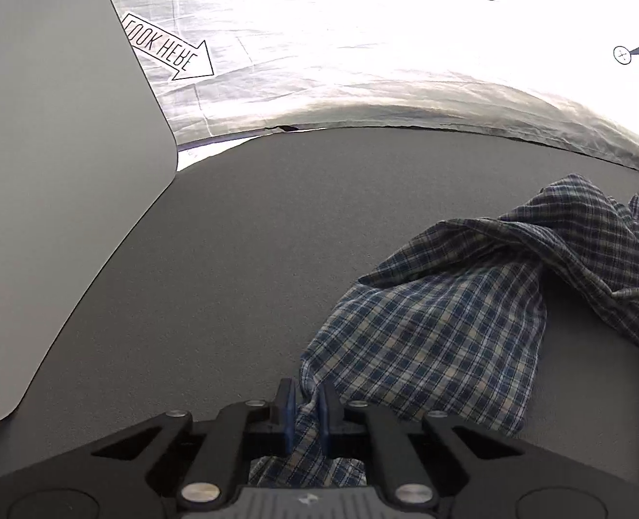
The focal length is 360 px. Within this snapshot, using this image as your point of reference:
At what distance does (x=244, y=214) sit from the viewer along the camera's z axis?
0.997 feet

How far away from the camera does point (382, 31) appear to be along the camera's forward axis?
1.237 feet

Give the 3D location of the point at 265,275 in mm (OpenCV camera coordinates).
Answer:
(-36, 11, 241)

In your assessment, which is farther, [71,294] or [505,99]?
[505,99]

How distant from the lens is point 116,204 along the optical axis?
0.316 meters

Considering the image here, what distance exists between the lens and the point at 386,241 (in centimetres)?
24.8

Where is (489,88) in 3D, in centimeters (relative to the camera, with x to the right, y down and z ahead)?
(21.0, -21.8, 38.0)

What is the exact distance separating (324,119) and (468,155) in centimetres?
19.4

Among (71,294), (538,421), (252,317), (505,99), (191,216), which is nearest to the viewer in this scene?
(538,421)

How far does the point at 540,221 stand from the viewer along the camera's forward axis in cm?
20.5

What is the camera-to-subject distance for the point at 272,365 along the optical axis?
18.6 cm

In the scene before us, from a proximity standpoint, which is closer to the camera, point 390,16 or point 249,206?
point 249,206

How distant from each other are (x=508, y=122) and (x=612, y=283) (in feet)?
0.876

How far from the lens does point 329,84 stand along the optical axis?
1.410 ft

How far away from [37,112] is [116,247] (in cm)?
15.8

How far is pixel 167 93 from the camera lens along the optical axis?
399 mm

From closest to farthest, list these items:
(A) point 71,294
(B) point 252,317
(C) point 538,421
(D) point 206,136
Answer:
(C) point 538,421
(B) point 252,317
(A) point 71,294
(D) point 206,136

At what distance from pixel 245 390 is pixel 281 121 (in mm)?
370

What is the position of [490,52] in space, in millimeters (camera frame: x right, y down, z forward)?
(207, -259, 352)

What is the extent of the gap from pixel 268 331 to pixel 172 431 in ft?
0.428

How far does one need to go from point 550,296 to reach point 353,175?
0.657 ft

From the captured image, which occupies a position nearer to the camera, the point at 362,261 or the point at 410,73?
the point at 362,261

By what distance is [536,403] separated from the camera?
0.469ft
